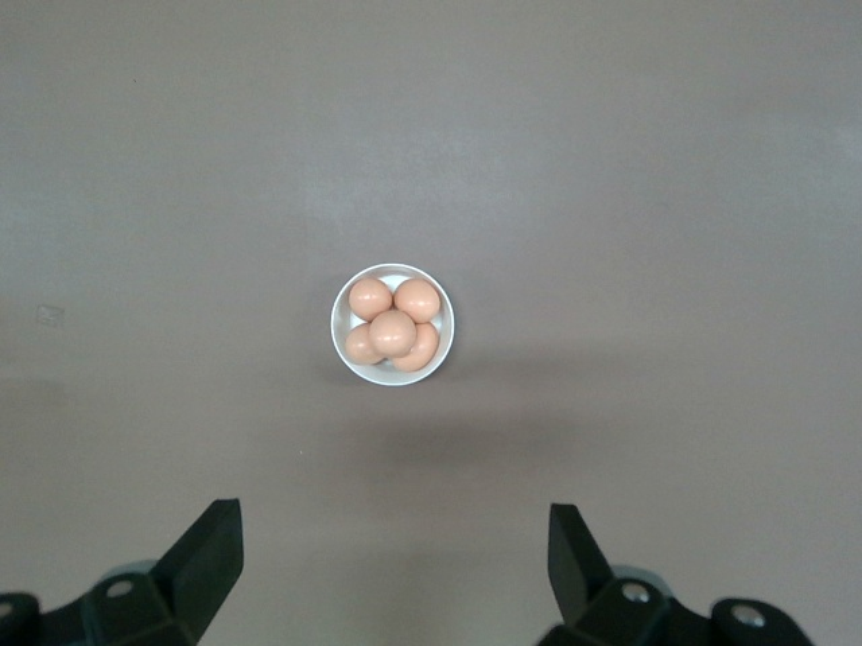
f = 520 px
**Figure out whether the bowl at <392, 378> lies left or right of the hand. Return JSON.**
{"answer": "left"}

**Would the gripper still be short of the bowl at <392, 378> after advancing 30 cm in the direction it points? Return JSON.**
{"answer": true}

